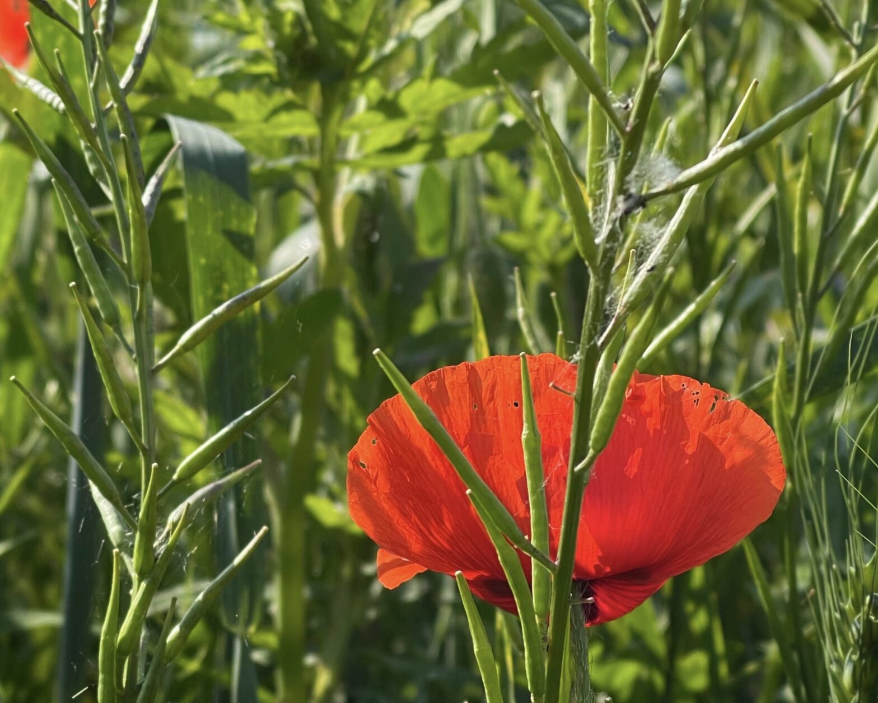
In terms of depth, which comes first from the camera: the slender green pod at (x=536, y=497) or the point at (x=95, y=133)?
The slender green pod at (x=536, y=497).

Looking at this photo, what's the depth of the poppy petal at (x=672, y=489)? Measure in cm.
27.2 cm.

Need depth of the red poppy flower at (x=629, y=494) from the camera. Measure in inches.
10.7 in.

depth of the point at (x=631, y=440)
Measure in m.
0.275 m.

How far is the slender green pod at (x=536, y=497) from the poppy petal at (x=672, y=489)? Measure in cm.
2.9 cm.

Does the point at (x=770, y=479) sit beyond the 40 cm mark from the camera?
No.

